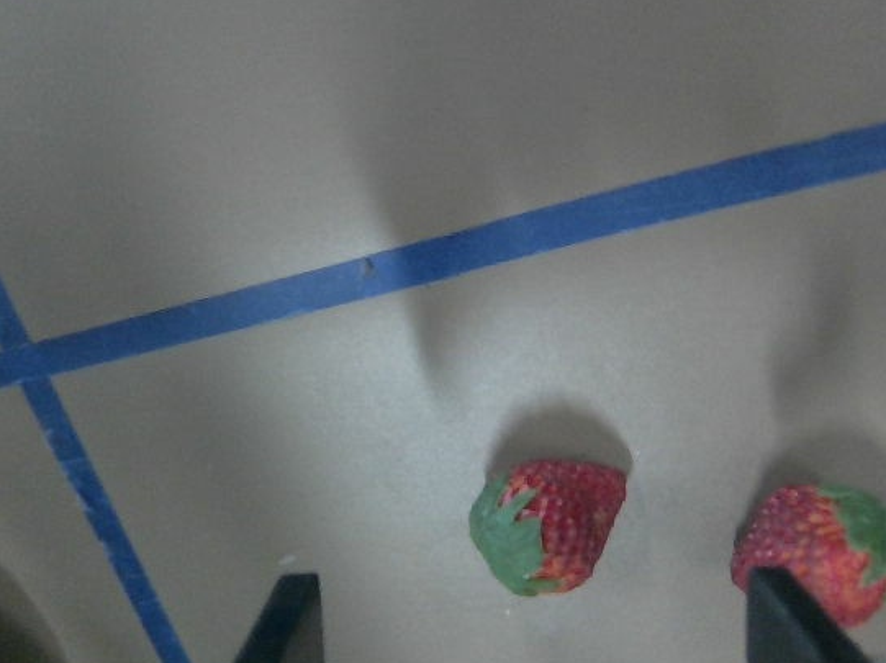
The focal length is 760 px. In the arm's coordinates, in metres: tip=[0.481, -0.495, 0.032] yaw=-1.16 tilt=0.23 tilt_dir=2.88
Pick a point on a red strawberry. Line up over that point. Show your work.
Red strawberry: pixel (836, 537)
Going straight down, the gripper lands at: (532, 575)
Error right in the image ≈ 0.064 m
Error up in the image ≈ 0.009 m
Image right, in the arm's axes = (cos(yaw), sin(yaw)) = (cos(-1.16), sin(-1.16)) = (0.399, -0.917)
Image up, in the arm's axes = (-sin(yaw), cos(yaw)) = (0.917, 0.399)
Move = error right · image right + error up · image up = 0.064 · (0.399, -0.917) + 0.009 · (0.917, 0.399) = (0.034, -0.055) m
Target = tip + move = (0.481, -0.495) + (0.034, -0.055) = (0.515, -0.550) m
Distance to move = √(0.034² + (-0.055)²) = 0.065 m
Lined up already (within 0.02 m)? 0.065 ≥ 0.02, so no
